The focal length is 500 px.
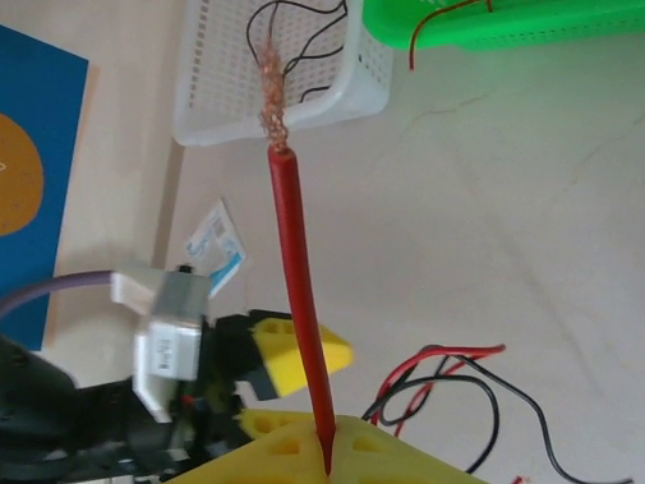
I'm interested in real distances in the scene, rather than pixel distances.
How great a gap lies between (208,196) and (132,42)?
10.89 inches

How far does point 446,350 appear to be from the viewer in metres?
0.405

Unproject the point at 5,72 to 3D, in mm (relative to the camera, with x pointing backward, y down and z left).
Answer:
(-640, -214, 401)

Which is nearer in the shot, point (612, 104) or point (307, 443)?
point (307, 443)

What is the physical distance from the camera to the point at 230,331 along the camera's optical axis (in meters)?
0.307

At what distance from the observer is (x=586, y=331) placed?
0.343 metres

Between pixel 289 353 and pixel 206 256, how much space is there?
0.373m

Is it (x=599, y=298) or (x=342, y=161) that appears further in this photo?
(x=342, y=161)

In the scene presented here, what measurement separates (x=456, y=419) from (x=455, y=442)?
18 mm

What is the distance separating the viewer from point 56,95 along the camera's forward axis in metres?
0.684

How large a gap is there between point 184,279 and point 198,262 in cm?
42.0

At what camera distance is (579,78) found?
1.229ft

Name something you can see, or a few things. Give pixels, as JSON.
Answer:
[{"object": "thin red cable", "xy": [298, 294]}, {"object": "white mesh plastic basket", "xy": [221, 102]}]

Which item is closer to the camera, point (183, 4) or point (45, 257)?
point (45, 257)

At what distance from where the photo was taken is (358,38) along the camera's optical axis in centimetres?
39.2

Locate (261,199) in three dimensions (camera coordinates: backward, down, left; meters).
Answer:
(-0.606, -0.050, 0.074)

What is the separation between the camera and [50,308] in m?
0.692

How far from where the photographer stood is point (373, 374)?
45.7 cm
